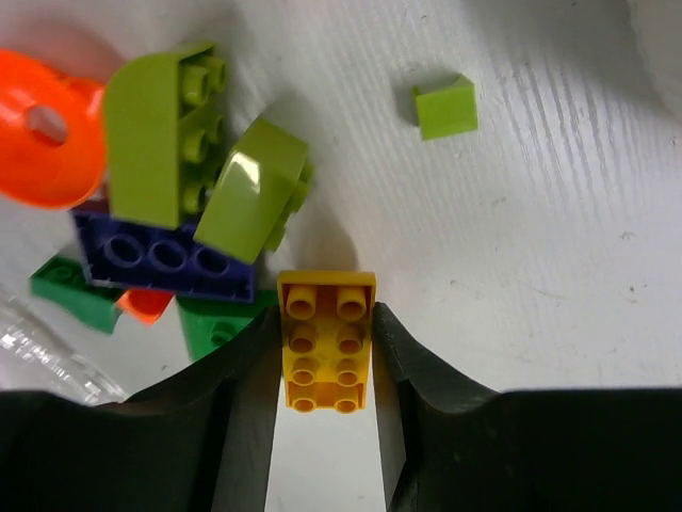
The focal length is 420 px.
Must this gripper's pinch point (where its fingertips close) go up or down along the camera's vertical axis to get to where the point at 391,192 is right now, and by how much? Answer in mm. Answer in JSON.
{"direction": "up", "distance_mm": 42}

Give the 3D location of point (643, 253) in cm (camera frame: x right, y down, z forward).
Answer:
(11.2, -0.2, 15.5)

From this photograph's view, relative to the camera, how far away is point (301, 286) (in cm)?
13.7

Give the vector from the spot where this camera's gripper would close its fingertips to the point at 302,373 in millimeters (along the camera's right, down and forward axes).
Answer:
(-10, 23, 4)

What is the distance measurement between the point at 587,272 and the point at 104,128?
16.9cm

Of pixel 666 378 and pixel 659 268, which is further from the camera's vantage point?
pixel 666 378

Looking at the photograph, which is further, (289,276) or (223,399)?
(289,276)

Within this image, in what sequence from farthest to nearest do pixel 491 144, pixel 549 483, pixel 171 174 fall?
pixel 491 144 > pixel 171 174 > pixel 549 483

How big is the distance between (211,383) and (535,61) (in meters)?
0.122

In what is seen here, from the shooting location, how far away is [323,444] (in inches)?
9.12

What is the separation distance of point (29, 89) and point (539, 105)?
0.482ft

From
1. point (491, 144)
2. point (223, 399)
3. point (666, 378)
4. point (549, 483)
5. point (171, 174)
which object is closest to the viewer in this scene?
point (549, 483)

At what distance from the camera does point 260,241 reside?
12.4 centimetres

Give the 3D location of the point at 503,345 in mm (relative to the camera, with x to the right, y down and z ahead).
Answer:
(70, 38, 184)

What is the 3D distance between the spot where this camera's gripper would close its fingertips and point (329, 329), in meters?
0.006

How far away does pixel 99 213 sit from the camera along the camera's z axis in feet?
0.460

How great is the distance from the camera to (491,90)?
0.126 m

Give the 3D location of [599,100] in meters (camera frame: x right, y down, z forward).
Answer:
(0.078, -0.048, 0.126)

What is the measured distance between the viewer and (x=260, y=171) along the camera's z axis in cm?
11.2

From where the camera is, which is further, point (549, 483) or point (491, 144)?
point (491, 144)

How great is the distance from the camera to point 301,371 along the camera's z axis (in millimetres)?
153

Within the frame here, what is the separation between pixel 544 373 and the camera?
0.632 ft

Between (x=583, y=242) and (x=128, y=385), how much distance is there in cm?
21.7

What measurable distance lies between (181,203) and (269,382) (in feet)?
0.185

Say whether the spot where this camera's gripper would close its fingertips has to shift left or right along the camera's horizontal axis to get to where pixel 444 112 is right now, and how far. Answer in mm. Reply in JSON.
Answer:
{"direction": "right", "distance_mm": 33}

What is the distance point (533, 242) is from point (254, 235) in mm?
101

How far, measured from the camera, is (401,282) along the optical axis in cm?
16.8
